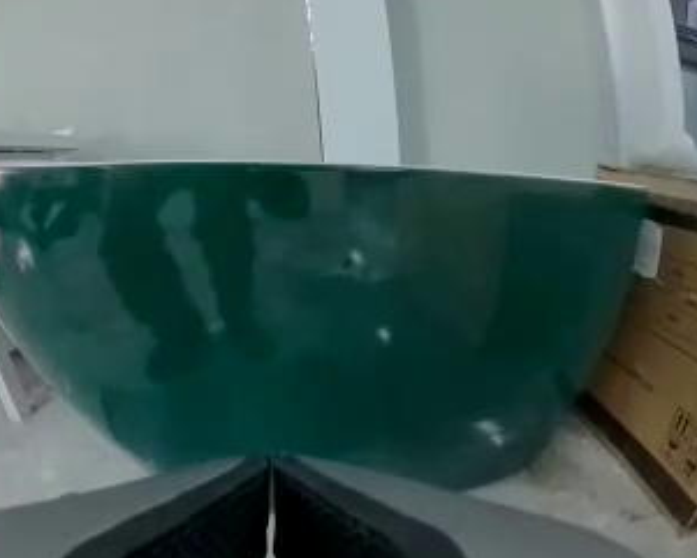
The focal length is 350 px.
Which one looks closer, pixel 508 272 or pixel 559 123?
pixel 508 272

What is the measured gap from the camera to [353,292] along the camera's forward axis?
360 millimetres

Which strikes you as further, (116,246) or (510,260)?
(510,260)

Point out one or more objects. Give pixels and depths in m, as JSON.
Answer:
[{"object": "green tub", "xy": [311, 295], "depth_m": 0.353}]

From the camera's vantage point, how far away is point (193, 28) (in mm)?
957

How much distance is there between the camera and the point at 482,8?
3.151 ft

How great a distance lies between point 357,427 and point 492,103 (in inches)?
41.76

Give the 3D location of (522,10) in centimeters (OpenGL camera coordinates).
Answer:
(60.1, 85.2, -96.0)

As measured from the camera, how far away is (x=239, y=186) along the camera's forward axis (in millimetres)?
302

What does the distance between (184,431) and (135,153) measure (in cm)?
108.4

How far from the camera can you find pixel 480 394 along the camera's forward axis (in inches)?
17.92

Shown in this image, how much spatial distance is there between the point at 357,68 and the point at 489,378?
84.5 cm

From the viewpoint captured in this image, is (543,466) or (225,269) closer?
(225,269)

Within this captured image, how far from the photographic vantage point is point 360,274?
0.353 m

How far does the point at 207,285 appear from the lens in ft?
1.090

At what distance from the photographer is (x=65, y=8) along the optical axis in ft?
2.877

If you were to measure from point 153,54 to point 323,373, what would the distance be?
124.1 cm

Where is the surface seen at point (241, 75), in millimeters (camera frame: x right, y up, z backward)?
(-325, 676, -1016)
